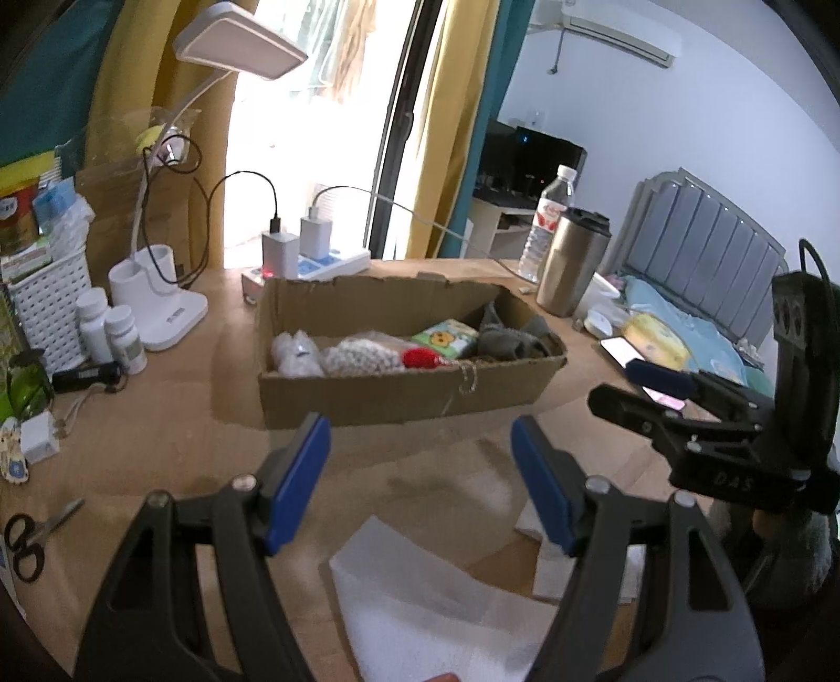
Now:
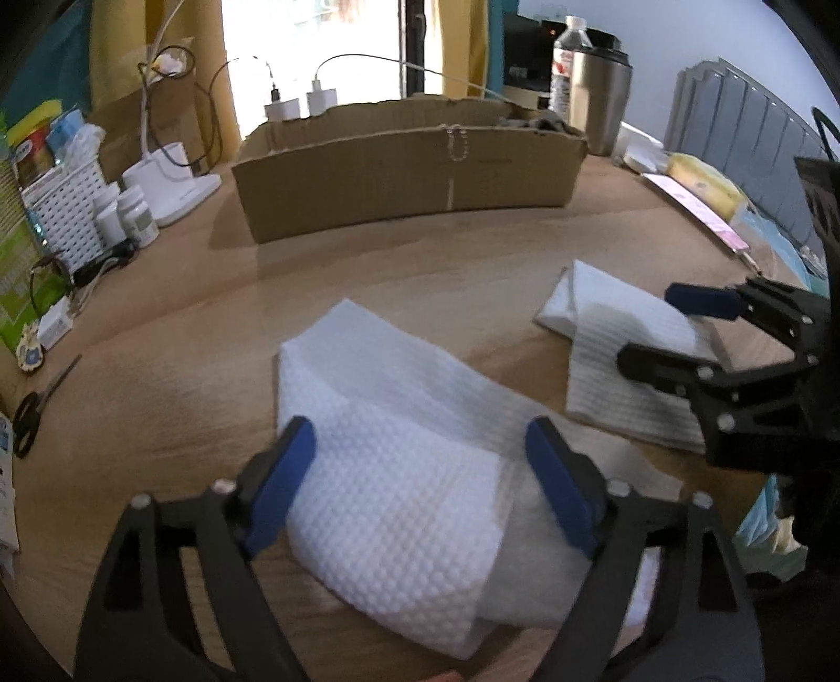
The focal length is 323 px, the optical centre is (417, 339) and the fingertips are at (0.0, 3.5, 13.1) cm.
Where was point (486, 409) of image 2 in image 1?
[480, 602]
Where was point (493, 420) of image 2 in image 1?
[485, 608]
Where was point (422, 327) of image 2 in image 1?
[434, 542]
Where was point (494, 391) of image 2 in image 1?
[484, 589]
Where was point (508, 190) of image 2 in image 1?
[494, 400]
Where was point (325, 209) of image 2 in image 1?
[340, 416]
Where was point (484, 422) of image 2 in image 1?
[479, 610]
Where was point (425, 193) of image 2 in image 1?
[427, 407]
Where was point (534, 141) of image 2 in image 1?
[527, 369]
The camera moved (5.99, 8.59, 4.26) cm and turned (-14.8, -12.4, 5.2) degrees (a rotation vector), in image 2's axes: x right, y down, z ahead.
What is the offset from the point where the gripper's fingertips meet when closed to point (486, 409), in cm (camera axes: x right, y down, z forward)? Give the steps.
Same point in image 1: (480, 602)
Lens distortion: too large to triangulate
Depth ~ 12.6 cm
Right of the camera ~ 2.8 cm
Down from the camera ~ 2.9 cm
From the fingertips = (right, down, depth) - fingertips = (2.8, 2.9, 12.6) - (0.0, 3.5, 13.1) = (2.8, -0.6, -0.5) cm
Between the fingers? maybe
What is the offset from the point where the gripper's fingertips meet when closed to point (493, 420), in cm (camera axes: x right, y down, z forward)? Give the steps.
Same point in image 1: (485, 608)
Lens distortion: too large to triangulate
Depth ~ 12.3 cm
Right of the camera ~ 3.0 cm
Down from the camera ~ 3.2 cm
From the fingertips = (right, down, depth) - fingertips = (3.0, 3.2, 12.3) - (0.0, 3.5, 13.1) = (3.0, -0.3, -0.8) cm
Between the fingers? maybe
